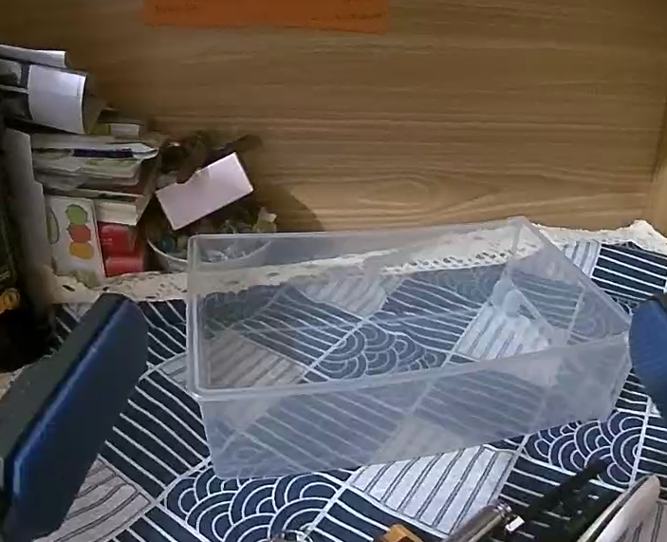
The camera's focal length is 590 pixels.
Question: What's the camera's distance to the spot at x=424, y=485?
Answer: approx. 31.4 centimetres

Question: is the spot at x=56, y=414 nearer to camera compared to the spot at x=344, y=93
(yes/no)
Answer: yes

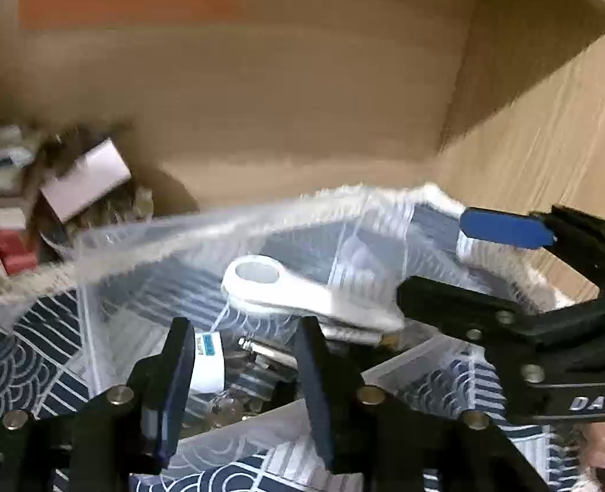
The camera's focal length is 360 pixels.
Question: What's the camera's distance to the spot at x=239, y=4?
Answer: approx. 27.2 centimetres

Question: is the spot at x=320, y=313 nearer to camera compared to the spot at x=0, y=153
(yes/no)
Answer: no

